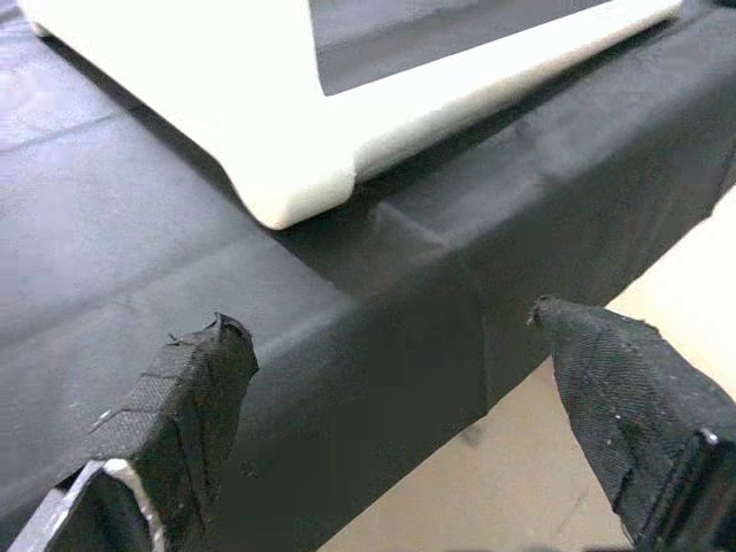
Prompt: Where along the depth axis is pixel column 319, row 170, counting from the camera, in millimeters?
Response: 208 mm

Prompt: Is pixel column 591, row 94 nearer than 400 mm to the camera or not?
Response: yep

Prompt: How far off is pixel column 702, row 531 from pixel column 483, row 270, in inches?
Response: 6.9 in

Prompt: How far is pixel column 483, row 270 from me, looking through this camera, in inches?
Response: 9.3 in

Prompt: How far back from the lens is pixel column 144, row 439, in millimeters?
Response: 64 mm

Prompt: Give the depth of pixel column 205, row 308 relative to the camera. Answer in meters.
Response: 0.202 m

